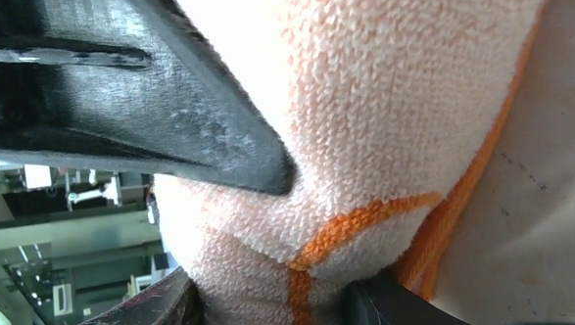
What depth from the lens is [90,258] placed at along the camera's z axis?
435.2 cm

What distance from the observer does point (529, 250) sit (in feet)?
0.310

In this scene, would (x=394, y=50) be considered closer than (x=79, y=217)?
Yes

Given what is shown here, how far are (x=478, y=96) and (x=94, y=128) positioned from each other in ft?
0.256

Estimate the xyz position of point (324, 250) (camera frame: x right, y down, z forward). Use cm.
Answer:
(0.8, 1.8, 8.6)

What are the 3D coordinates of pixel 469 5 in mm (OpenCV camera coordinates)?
(29, -25, 67)

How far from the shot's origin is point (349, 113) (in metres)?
0.071

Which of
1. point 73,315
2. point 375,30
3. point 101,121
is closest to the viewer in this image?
point 375,30

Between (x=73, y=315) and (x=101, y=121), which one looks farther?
(x=73, y=315)

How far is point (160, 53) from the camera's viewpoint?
77 mm

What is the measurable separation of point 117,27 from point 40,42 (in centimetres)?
1.9

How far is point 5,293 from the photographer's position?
398.5 cm

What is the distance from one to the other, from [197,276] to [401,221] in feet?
0.158

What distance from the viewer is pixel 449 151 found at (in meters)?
0.081

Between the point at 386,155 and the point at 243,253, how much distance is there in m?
0.037

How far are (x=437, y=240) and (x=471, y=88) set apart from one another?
0.050 metres

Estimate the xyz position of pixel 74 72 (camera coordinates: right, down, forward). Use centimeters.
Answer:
(-4.3, -1.8, 8.7)

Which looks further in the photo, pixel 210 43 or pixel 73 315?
pixel 73 315

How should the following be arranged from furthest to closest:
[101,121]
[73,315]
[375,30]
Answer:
[73,315]
[101,121]
[375,30]

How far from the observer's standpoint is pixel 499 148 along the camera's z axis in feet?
0.331

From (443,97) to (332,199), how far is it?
1.05 inches

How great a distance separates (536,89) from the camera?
0.297 ft

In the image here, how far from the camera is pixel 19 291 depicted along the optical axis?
160.08 inches
